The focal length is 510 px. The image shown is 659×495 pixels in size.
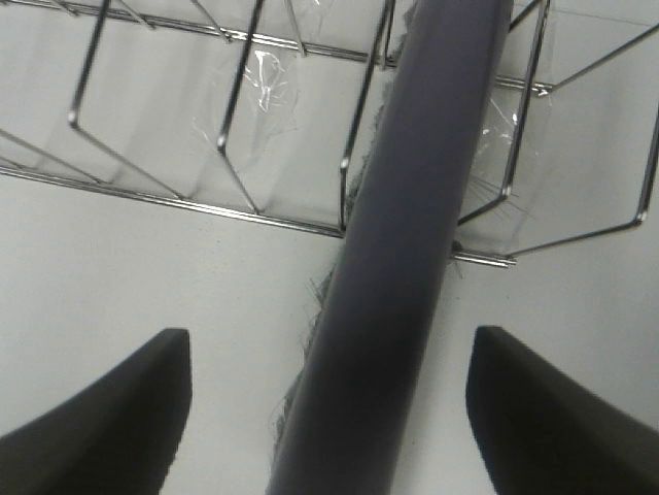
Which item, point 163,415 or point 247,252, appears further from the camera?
point 247,252

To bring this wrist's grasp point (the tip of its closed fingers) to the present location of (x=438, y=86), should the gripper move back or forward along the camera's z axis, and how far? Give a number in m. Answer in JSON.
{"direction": "forward", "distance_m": 0.024}

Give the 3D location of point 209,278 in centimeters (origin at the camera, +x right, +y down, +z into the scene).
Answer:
(-5.7, 2.3, 24.5)

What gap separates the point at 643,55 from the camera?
0.806ft

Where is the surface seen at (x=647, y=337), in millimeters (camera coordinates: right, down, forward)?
(143, 49, 235)

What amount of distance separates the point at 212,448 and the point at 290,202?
0.390ft

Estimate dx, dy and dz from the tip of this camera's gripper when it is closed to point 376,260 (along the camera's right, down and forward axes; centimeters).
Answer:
(1.2, -2.3, 1.4)

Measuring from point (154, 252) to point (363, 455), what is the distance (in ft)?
0.52

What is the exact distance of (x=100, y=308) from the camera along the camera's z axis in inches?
9.67

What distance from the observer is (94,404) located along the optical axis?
0.08 meters

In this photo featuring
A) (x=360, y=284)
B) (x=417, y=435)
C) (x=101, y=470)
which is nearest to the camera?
(x=101, y=470)

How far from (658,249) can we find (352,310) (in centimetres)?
17.9

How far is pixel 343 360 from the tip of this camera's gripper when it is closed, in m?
0.01

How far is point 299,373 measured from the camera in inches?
9.43

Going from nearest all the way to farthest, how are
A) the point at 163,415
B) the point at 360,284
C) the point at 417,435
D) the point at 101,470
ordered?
the point at 101,470, the point at 163,415, the point at 360,284, the point at 417,435

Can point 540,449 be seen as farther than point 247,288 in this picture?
No

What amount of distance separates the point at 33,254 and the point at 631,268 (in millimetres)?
280

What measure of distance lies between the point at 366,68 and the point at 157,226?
0.413 feet

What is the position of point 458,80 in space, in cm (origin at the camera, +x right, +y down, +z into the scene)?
(3.6, -4.2, 14.5)

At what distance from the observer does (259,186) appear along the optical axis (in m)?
0.25

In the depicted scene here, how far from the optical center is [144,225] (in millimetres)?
248

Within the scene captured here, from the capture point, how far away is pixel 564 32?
0.25m

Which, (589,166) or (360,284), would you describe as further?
(589,166)

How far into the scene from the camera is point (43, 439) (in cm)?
7.3

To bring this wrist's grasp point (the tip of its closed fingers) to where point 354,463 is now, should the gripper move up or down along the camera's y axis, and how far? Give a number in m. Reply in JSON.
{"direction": "down", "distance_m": 0.024}

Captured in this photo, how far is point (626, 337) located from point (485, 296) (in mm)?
65

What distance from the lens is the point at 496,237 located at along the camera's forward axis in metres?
0.24
